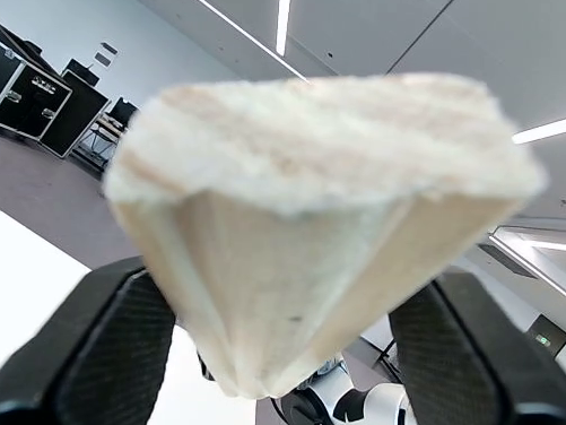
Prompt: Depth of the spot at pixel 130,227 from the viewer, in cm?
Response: 5.2

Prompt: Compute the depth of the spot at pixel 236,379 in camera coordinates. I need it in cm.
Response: 10.9

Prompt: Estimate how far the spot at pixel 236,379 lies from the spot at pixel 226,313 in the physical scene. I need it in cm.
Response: 5.3

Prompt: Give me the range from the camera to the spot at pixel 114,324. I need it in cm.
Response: 5.9

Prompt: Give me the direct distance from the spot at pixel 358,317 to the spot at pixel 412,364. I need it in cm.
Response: 2.0

